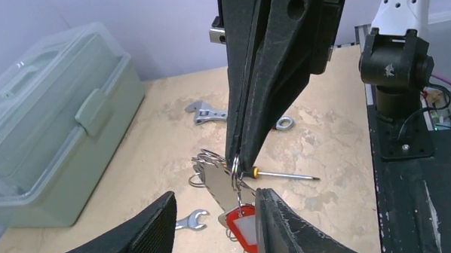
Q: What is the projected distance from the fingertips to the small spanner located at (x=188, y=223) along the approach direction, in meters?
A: 0.166 m.
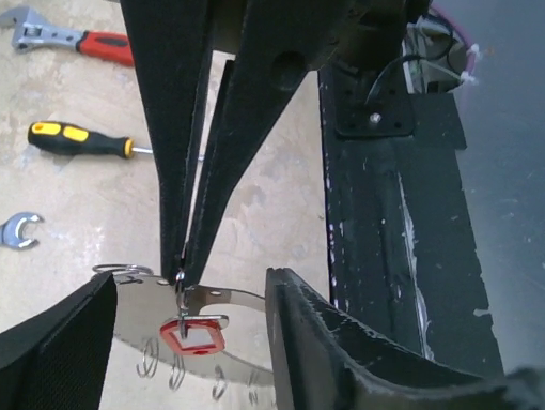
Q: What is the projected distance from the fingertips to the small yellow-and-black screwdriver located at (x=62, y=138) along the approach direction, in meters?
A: 0.244 m.
